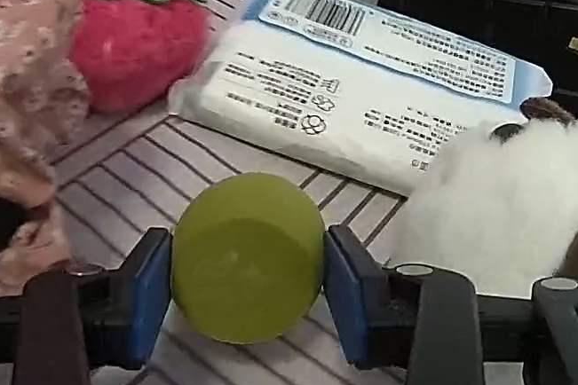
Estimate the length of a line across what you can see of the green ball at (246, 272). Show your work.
Real size ~ 4.1 cm
Endpoints: (243, 342), (251, 174)
Apparent size = sqrt((251 - 243)**2 + (342 - 174)**2) = 168 px
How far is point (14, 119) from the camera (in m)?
0.137
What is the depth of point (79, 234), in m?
0.190
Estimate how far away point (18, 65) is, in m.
0.134
